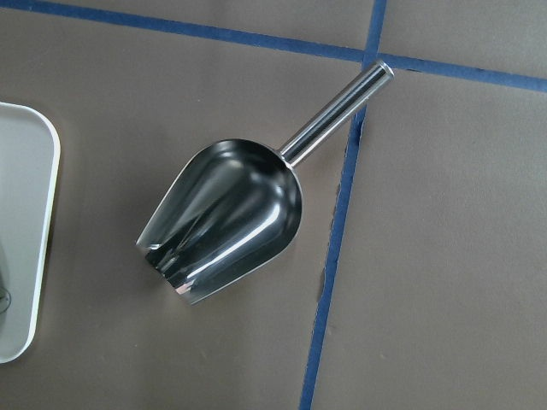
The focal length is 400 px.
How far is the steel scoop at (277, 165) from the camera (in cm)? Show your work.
Real size ≈ 23.5 cm
Opposite edges: (163, 274), (385, 64)
Size in pixels = √((385 − 163)² + (274 − 64)²) = 306 px
Distance = focal length × real size / size in pixels = 400 × 23.5 / 306 = 30.7 cm
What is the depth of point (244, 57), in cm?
32.5
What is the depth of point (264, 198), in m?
0.303
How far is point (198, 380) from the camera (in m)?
0.345
